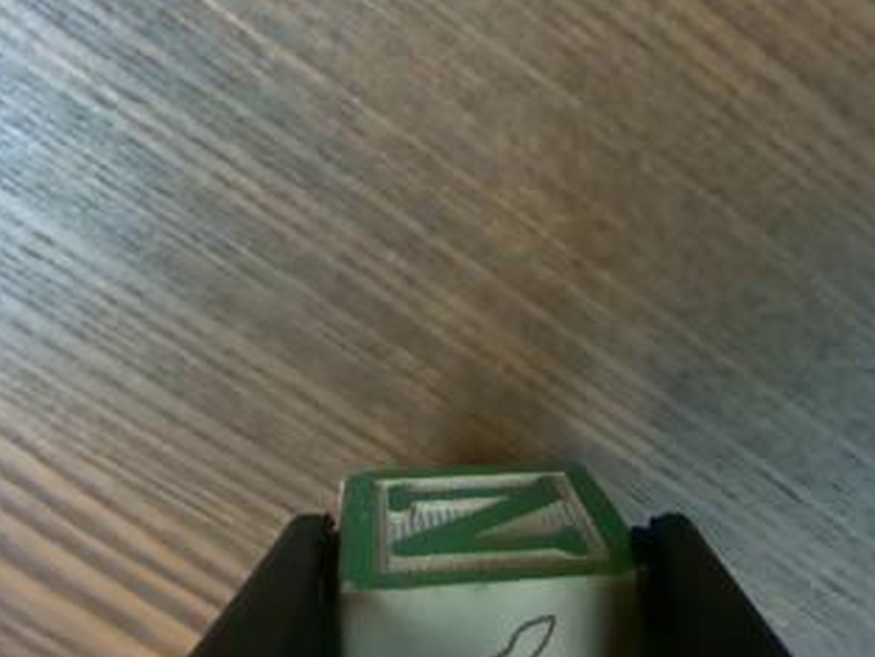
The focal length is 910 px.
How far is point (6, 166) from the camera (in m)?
0.110
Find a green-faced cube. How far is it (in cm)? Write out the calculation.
Position in the image: (487, 563)
Edge pixels: (342, 606), (635, 606)
Size in pixels = 635 - 342 = 293 px
Real size ≈ 2.6 cm
Depth = focal length * real size / size in pixels = 910 * 2.6 / 293 = 8.1 cm
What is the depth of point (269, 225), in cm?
11.1
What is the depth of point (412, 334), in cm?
11.5
